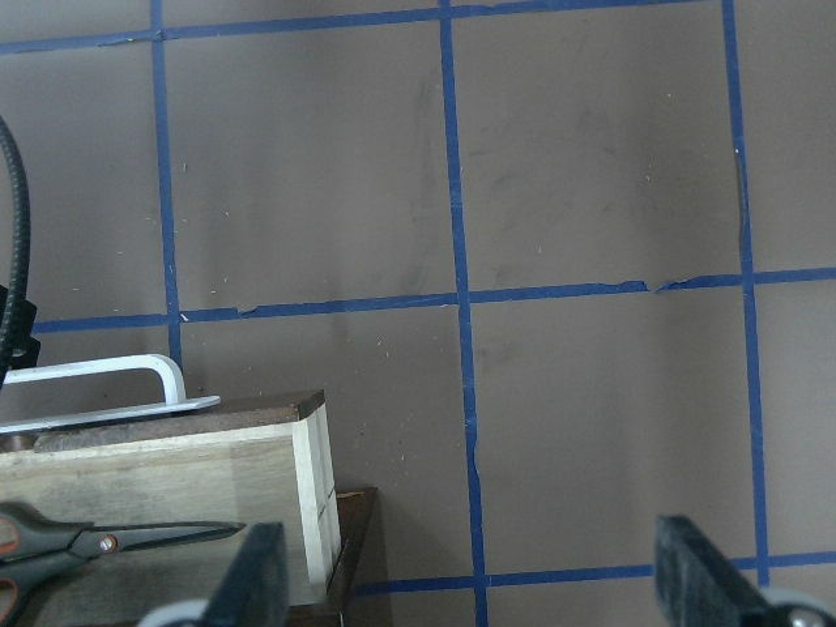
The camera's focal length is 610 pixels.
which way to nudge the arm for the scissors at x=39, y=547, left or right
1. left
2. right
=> 1. left
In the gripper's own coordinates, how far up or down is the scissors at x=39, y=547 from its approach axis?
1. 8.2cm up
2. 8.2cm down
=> 2. 8.2cm down
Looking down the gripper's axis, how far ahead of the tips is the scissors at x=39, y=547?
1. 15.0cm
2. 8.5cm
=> 1. 15.0cm
